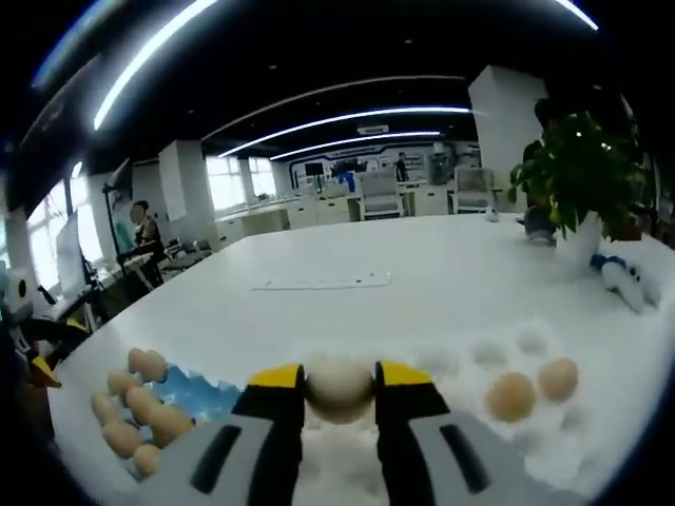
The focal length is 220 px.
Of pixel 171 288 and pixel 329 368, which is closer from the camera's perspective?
pixel 329 368

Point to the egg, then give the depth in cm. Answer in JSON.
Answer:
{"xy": [339, 389], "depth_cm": 9.2}

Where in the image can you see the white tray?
(536, 420)

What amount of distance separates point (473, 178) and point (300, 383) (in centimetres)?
281.3

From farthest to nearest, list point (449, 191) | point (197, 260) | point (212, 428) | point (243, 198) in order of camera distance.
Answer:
1. point (243, 198)
2. point (449, 191)
3. point (197, 260)
4. point (212, 428)

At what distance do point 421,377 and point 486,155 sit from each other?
370.4cm

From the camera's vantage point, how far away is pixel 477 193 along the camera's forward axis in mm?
2143

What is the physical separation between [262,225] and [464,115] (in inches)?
226.32

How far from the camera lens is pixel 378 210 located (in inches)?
95.51

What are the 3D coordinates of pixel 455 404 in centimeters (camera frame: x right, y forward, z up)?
(7.7, 11.1, -9.7)

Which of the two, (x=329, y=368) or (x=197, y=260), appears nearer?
(x=329, y=368)

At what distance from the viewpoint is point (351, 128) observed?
508.0cm

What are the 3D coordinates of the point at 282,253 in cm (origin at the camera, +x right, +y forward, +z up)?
(-18.6, 69.0, 2.2)

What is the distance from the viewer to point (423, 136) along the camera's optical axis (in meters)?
5.118

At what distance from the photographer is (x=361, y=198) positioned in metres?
2.422

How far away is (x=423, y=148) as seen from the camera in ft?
17.314

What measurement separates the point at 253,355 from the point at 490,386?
26.7 cm

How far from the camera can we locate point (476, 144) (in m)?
4.823

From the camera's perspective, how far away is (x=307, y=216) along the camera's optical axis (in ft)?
8.724
